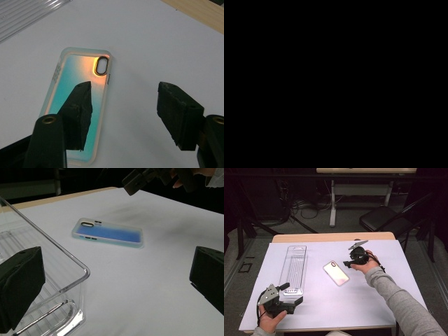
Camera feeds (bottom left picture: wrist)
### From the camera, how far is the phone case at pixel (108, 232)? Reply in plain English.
Seen from the camera, the phone case at pixel (108, 232) lies at a depth of 0.336 m.

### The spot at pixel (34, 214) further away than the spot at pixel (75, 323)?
yes

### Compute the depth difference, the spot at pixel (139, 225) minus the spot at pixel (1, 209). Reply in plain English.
With the spot at pixel (1, 209) set to zero depth, the spot at pixel (139, 225) sits at 0.129 m.

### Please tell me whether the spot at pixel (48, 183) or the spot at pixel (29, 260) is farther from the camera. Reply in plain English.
Comparing how far the spot at pixel (48, 183) and the spot at pixel (29, 260) are from the camera, the farther is the spot at pixel (48, 183).

